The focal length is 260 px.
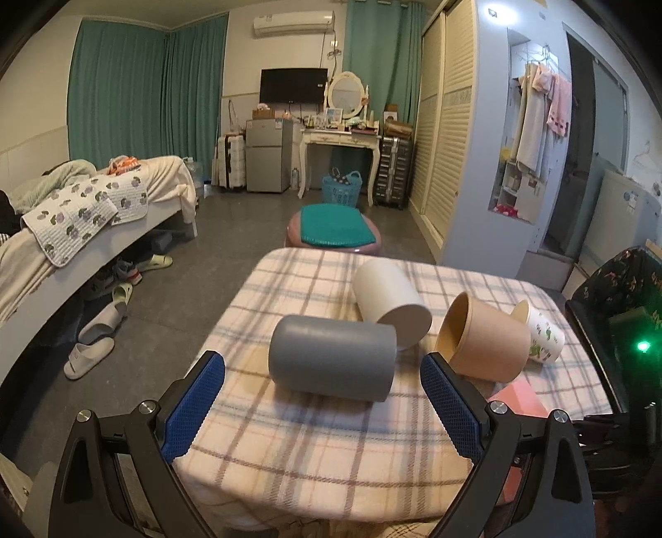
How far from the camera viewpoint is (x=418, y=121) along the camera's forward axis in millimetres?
2100

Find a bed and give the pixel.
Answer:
(83, 215)

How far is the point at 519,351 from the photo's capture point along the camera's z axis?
192 mm

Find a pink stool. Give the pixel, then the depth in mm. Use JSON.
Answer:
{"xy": [333, 230], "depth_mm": 643}

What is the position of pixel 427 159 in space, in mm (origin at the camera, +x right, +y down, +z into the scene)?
(896, -1050, 1846)

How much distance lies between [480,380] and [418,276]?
0.21 m

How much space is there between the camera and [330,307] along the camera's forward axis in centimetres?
33.4

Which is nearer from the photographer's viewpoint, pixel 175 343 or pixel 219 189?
pixel 175 343

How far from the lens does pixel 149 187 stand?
1.06 meters

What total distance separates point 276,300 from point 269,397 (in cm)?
14.6

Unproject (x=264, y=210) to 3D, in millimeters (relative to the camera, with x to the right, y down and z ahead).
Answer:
(-509, -653, 2157)

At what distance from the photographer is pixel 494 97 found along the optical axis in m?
0.81

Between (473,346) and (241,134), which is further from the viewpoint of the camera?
(241,134)

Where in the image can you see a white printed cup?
(542, 331)

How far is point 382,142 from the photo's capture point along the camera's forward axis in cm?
204.8

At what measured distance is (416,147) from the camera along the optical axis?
2176 mm

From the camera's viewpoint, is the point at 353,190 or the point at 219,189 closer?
the point at 353,190

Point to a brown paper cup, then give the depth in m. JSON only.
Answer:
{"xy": [484, 341], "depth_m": 0.200}

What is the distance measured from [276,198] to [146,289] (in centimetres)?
166.6

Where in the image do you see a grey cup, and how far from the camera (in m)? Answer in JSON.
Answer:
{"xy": [331, 358], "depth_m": 0.191}

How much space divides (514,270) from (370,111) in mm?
2043

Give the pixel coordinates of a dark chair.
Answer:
[612,314]

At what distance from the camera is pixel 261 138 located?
87.59 inches
